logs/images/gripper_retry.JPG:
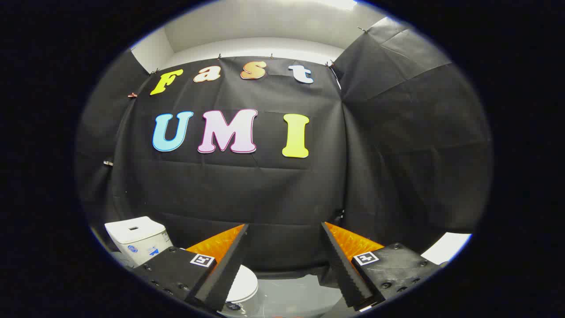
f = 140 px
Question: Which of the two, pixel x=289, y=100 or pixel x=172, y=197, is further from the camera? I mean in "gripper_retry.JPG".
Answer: pixel x=289, y=100

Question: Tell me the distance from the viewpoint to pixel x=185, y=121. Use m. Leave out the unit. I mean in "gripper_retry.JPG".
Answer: 0.782

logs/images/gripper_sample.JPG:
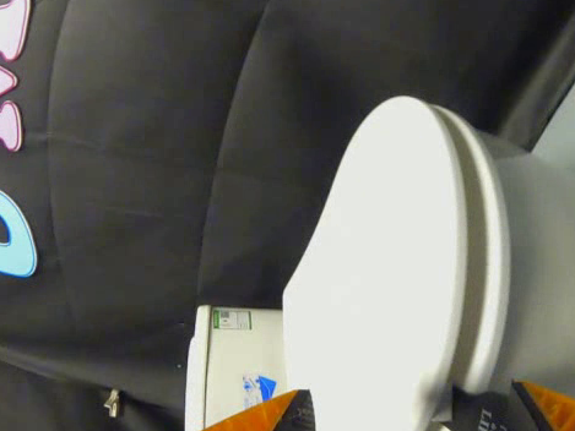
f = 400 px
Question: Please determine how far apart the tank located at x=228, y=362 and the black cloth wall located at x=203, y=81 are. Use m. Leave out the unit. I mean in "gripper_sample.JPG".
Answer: 0.485

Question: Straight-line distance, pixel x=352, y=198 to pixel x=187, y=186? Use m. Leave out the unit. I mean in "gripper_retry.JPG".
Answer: 0.965

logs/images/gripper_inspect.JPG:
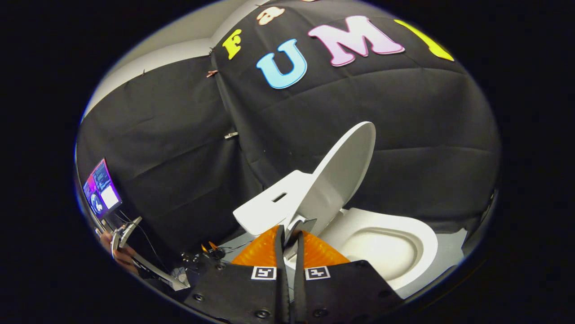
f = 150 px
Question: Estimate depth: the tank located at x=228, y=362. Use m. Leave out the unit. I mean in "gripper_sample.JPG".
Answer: 0.523

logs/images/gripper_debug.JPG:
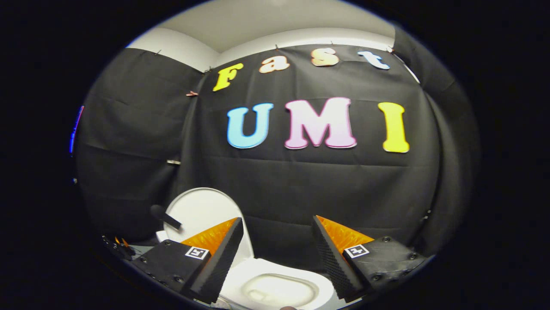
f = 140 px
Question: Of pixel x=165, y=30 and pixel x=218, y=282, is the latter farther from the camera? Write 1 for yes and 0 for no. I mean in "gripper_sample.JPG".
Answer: 1

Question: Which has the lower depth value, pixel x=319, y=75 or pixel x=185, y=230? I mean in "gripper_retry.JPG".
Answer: pixel x=185, y=230

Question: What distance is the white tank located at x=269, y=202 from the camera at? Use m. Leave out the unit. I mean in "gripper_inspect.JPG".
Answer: 0.497

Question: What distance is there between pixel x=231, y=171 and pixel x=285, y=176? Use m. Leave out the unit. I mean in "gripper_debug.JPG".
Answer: 0.374

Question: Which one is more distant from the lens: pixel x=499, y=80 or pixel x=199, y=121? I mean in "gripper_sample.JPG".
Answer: pixel x=199, y=121

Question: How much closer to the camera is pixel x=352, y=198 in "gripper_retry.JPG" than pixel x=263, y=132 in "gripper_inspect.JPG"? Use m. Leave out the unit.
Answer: 0.326

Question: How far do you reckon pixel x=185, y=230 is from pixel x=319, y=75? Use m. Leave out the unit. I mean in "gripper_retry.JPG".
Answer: 1.708

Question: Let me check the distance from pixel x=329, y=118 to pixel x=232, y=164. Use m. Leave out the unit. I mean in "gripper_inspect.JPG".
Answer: 0.908

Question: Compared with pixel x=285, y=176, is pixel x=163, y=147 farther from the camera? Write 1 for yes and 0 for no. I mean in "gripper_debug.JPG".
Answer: 1

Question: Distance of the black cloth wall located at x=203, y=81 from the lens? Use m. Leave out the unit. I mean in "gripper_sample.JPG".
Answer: 0.617

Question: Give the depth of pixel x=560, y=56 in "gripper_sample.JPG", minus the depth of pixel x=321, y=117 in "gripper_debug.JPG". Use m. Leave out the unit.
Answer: -0.225

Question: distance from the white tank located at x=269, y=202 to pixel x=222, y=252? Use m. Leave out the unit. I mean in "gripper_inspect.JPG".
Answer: 1.147

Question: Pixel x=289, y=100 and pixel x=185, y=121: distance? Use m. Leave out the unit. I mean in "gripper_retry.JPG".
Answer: 0.755

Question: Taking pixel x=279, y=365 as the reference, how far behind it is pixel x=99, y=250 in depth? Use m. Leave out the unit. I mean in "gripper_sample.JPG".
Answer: 0.362

